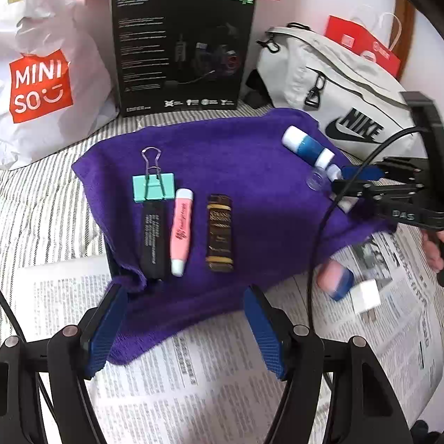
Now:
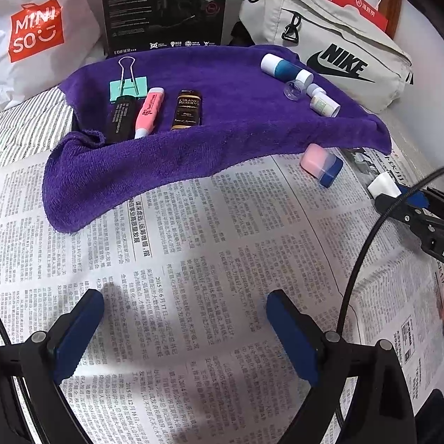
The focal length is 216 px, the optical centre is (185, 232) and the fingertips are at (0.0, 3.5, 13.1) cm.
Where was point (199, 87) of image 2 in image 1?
[226, 182]
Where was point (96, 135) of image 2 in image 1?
[136, 273]
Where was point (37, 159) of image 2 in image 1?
[66, 271]
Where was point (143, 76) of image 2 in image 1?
[170, 172]
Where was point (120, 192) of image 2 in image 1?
[165, 330]
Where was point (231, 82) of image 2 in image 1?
[257, 173]
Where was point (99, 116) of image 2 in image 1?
[126, 227]
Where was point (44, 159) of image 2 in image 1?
[73, 273]
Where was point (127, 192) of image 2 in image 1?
[171, 329]
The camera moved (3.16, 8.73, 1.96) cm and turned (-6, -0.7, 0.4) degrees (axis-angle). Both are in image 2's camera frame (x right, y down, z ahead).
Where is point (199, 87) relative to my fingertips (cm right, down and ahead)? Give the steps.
Same point in image 1: (226, 182)
Lens distortion: too large to triangulate
Depth by eye ≈ 21.0 cm
Right of the camera ≈ 1.7 cm
Down from the camera ≈ -17.0 cm
Offset = (right, down, depth) - fingertips = (1.7, -17.0, 21.0) - (0.0, 3.5, 13.1) = (1.7, -20.5, 7.9) cm
Is that point where the fingertips would close? no
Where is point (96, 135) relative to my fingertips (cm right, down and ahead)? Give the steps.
Same point in image 1: (136, 273)
Lens distortion: too large to triangulate
Depth by eye ≈ 14.2 cm
Right of the camera ≈ -6.8 cm
Down from the camera ≈ -7.4 cm
Offset = (right, down, depth) - fingertips = (-6.8, -7.4, 14.2) - (0.0, 3.5, 13.1) = (-6.8, -10.9, 1.1) cm
Is that point where the fingertips would close? no
